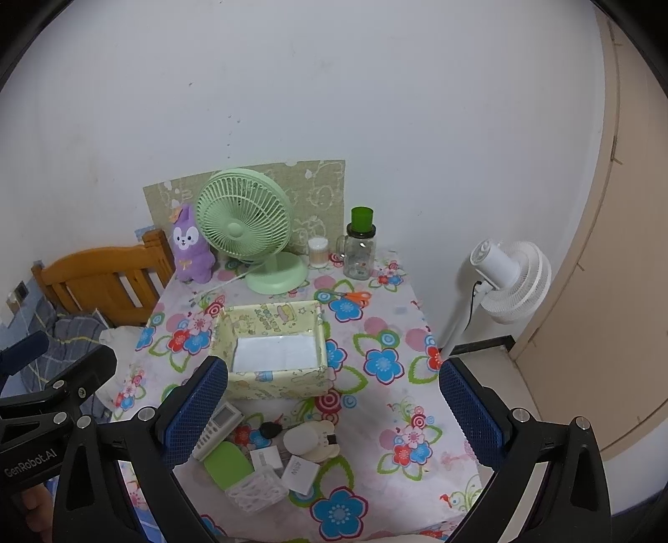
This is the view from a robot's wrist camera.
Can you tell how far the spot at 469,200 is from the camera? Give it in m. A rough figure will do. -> 0.71 metres
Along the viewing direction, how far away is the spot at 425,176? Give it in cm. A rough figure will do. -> 66 centimetres
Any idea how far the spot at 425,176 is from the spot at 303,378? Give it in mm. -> 617 millimetres
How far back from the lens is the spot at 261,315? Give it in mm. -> 487 millimetres
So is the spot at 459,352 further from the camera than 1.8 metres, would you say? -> no
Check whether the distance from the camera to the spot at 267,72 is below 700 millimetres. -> yes
